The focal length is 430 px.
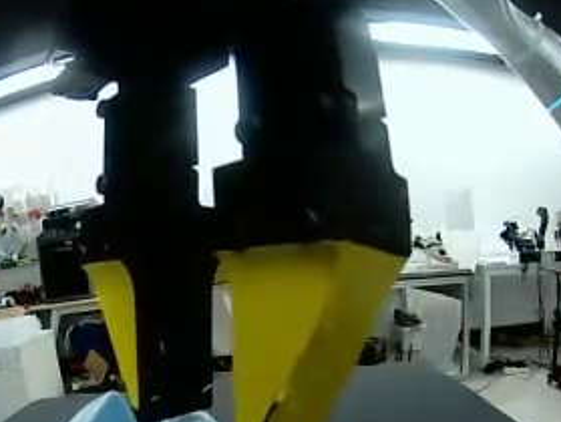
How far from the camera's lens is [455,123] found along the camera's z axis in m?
3.26

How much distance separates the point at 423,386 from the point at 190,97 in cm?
57.2

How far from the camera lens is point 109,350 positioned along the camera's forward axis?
2461 mm

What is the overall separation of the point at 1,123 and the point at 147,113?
3.86m

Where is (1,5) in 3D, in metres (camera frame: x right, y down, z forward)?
(-1.975, -1.835, 2.557)

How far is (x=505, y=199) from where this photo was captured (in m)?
3.20

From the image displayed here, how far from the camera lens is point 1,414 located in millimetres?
1713

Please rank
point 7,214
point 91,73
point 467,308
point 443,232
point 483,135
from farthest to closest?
point 483,135
point 7,214
point 443,232
point 467,308
point 91,73

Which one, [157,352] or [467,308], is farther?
[467,308]

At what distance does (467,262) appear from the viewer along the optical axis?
2.51 metres

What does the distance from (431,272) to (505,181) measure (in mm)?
1536

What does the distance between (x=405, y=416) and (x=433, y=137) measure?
3088mm

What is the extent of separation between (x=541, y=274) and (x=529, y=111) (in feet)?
4.71

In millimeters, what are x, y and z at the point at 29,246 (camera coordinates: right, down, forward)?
(-1955, 181, 2934)

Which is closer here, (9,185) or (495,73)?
(9,185)

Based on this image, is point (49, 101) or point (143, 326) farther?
point (49, 101)

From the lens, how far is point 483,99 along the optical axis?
3.32 metres

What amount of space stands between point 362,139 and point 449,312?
273.8cm

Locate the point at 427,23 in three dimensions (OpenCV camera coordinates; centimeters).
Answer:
(113.8, -149.0, 288.6)

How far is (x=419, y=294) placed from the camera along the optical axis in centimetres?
282.6

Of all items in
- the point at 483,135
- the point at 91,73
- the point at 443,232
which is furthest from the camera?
the point at 483,135

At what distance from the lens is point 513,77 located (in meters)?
3.40

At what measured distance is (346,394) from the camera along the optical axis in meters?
0.54
